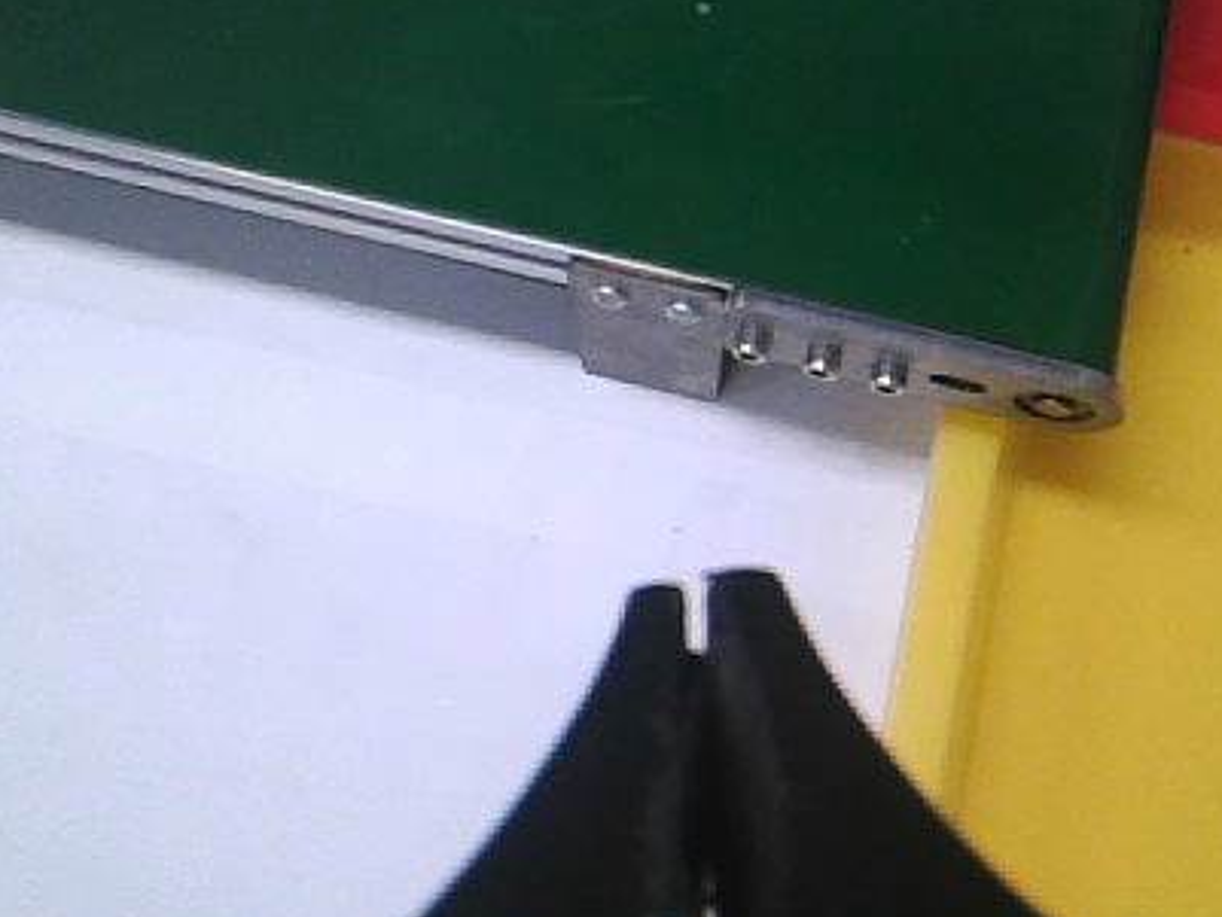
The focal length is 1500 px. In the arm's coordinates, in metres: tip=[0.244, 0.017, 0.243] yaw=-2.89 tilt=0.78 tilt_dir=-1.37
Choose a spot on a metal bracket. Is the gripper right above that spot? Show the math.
Metal bracket: at (650, 324)
Where the gripper would land: (681, 869)
Error right in the picture ≈ -0.005 m
Error up in the picture ≈ 0.105 m
Picture right, in the arm's axes = (cos(yaw), sin(yaw)) = (cos(-2.89), sin(-2.89)) = (-0.969, -0.249)
Picture up, in the arm's axes = (-sin(yaw), cos(yaw)) = (0.249, -0.969)
Move = error right × picture right + error up × picture up = -0.005 × (-0.969, -0.249) + 0.105 × (0.249, -0.969) = (0.031, -0.100) m
New position = tip + move = (0.244, 0.017) + (0.031, -0.100) = (0.275, -0.083) m
Distance to move = √(0.031² + (-0.100)²) = 0.105 m
Lined up (within 0.02 m)? 0.105 ≥ 0.02, so no
